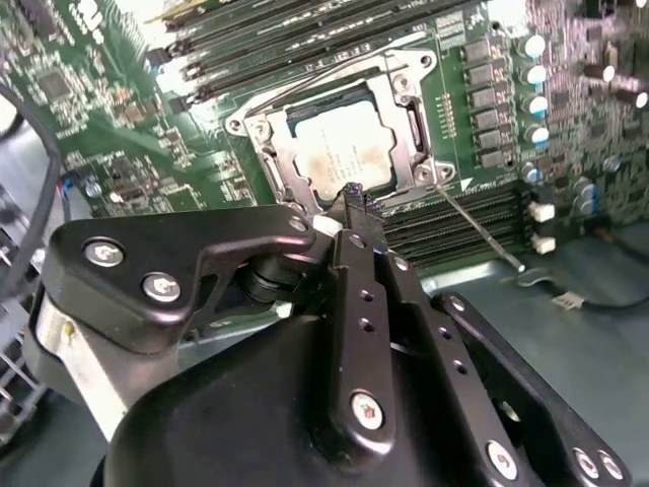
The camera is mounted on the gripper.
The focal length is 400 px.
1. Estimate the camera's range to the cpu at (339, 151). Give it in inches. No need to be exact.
8 inches
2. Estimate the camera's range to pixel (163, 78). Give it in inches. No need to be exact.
7 inches
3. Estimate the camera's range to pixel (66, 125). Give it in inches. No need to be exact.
8 inches
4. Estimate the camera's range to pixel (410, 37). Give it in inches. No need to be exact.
7 inches
